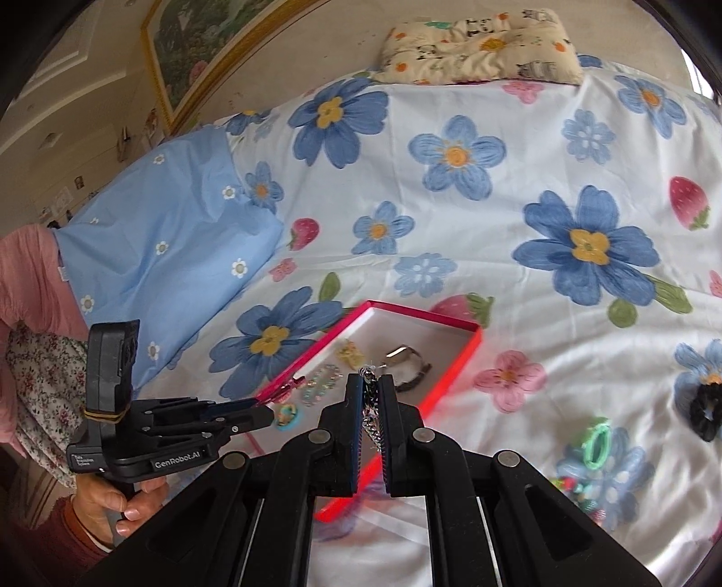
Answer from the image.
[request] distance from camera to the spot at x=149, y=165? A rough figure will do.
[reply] 24 inches.
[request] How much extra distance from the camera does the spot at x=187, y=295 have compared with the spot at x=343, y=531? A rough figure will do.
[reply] Just about 16 inches.
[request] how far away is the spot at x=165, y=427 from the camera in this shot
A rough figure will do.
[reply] The camera is 6 inches from the spot at x=165, y=427.
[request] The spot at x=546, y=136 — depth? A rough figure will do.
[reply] The spot at x=546, y=136 sits about 14 inches away.
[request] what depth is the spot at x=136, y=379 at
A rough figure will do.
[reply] The spot at x=136, y=379 sits about 19 inches away.
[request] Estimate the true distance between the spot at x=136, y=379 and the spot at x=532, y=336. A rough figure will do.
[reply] Around 32 inches.
